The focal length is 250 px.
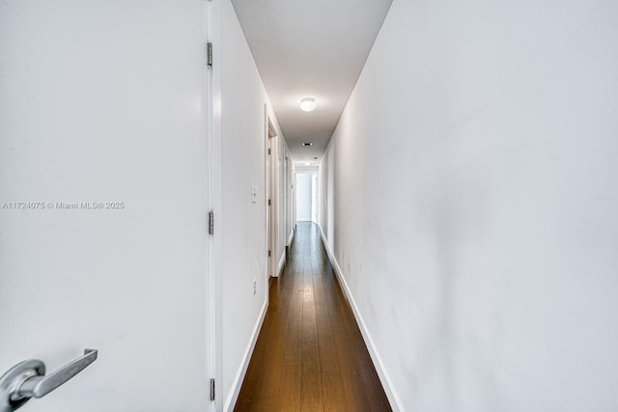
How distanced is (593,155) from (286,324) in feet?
8.20

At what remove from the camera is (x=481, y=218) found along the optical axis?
2.52ft

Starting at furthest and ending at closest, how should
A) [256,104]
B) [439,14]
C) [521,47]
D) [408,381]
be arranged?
[256,104]
[408,381]
[439,14]
[521,47]

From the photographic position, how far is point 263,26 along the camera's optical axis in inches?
69.7

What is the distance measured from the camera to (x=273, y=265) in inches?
151

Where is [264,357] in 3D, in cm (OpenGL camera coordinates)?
(-36, -120, -199)

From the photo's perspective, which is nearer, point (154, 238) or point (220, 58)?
point (154, 238)

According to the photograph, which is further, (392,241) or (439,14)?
(392,241)

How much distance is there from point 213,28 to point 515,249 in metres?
1.51

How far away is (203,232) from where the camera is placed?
1.14 m

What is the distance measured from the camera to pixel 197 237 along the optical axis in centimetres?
109

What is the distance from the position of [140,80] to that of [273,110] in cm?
286

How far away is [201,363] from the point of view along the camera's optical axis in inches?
43.7

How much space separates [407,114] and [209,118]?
1017 millimetres

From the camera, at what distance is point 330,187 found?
5.34m

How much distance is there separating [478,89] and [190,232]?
1150mm

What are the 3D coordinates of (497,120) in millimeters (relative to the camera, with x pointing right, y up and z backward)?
(527, 240, -698)

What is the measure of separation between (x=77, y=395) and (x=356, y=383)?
1.64 metres

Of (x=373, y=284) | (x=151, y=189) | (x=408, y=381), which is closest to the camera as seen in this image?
(x=151, y=189)

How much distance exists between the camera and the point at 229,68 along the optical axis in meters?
1.50

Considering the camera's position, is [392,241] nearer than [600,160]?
No

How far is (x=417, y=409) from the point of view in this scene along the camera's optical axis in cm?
118

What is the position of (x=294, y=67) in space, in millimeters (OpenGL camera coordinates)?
(-139, 1290, -2322)
